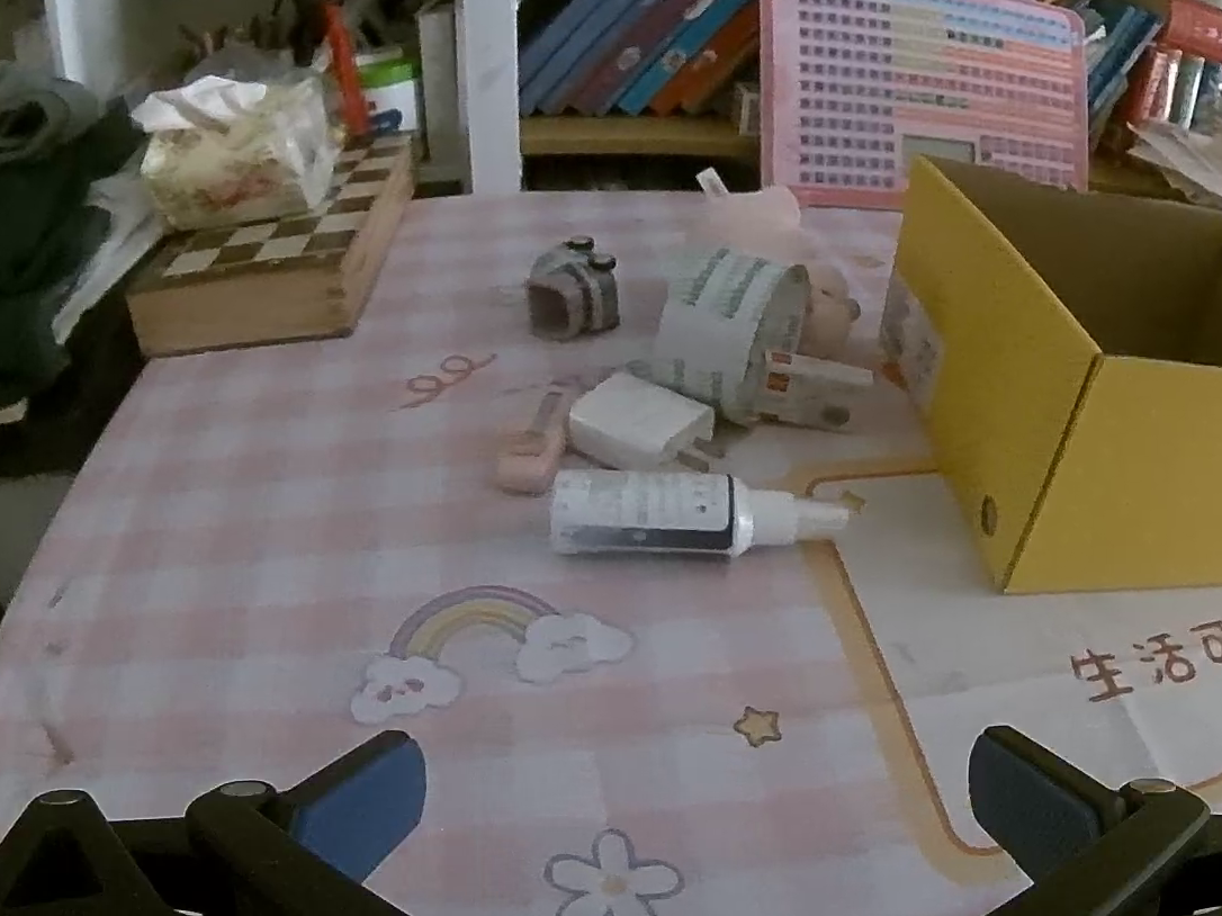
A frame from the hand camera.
[request] The printed roll remains still. In the picture, must the tissue pack travel down or up to get to it?
[reply] down
[request] For the pink clip, the stationary target, which direction must the tissue pack be moved horizontally in the image?
[reply] right
[request] To get to the white spray bottle, what vertical direction in the photo does the tissue pack need to move in?
[reply] down
